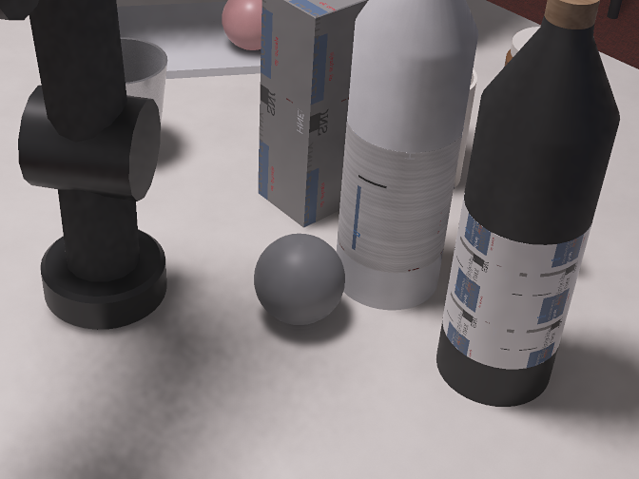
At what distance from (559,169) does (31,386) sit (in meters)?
0.410

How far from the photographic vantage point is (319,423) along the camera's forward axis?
30.09 inches

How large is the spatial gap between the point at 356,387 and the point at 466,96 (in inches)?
9.07

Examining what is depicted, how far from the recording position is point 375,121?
0.760 m

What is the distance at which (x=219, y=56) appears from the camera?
3.796 feet

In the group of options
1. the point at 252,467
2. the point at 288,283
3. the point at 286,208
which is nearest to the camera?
the point at 252,467

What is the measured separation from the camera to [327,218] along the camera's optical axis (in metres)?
0.956

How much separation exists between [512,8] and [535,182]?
7.177 feet

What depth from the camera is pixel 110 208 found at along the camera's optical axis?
0.779 meters

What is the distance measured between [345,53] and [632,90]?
0.445 m

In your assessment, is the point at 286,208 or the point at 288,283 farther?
the point at 286,208

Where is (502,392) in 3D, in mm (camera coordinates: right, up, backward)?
(134, -112, -777)

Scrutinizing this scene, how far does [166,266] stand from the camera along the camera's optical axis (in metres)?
0.891

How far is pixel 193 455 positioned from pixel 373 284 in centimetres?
20.9

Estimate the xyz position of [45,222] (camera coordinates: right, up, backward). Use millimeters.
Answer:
(-242, 15, -928)

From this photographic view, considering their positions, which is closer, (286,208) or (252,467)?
(252,467)

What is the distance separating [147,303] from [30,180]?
0.453 feet

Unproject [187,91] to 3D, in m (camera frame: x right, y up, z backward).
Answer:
(-0.139, 0.157, -1.115)

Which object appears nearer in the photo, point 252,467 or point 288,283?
point 252,467

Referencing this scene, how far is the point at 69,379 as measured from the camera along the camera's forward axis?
78.4cm

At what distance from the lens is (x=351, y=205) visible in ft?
2.696

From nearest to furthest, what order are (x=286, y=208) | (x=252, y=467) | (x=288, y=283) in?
(x=252, y=467) < (x=288, y=283) < (x=286, y=208)

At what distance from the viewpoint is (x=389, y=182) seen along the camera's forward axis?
0.785 m
